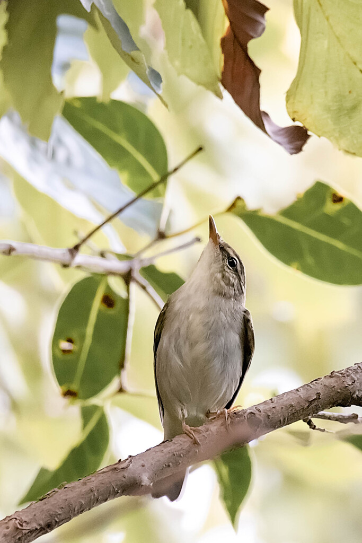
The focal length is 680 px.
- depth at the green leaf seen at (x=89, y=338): 10.0in
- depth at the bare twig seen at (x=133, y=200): 10.6in
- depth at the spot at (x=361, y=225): 10.9in
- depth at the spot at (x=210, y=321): 10.0in
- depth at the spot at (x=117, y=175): 10.6in
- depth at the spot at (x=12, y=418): 9.6in
